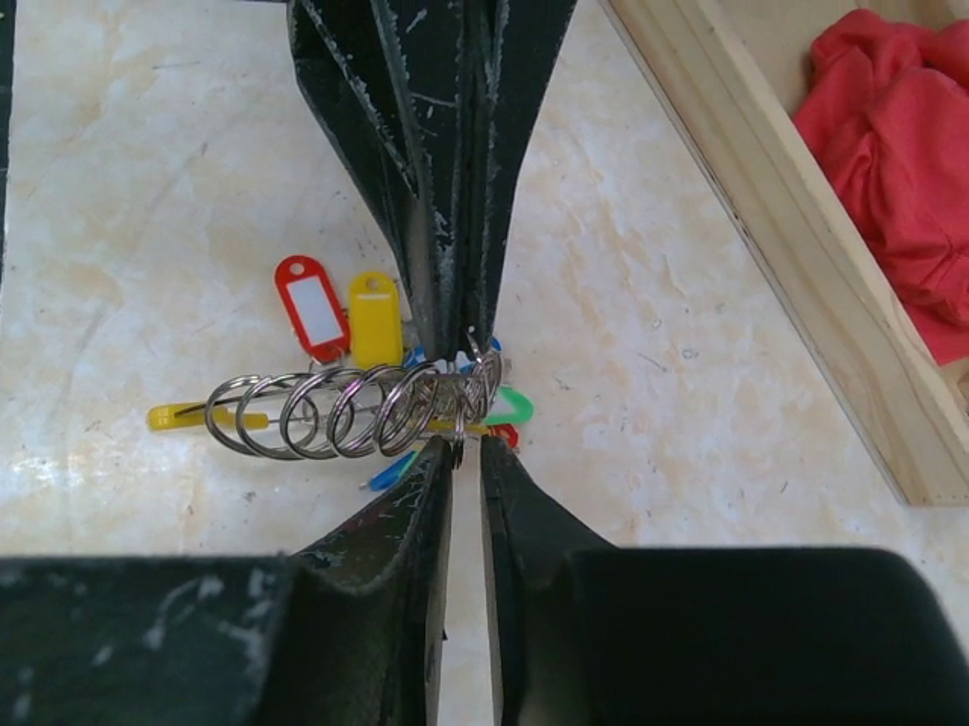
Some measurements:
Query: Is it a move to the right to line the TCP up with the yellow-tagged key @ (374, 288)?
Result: no
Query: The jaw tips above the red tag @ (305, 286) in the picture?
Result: No.
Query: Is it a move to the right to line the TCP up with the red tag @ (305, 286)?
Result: no
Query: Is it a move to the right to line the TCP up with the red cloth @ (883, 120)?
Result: yes
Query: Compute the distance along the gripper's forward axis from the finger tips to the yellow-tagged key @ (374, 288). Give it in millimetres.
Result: Approx. 88 millimetres.
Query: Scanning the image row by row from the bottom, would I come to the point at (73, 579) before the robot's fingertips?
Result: Yes.
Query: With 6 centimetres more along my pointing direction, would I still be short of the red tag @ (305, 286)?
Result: yes
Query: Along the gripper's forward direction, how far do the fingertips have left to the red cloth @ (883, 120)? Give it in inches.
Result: The red cloth @ (883, 120) is 8.9 inches ahead.
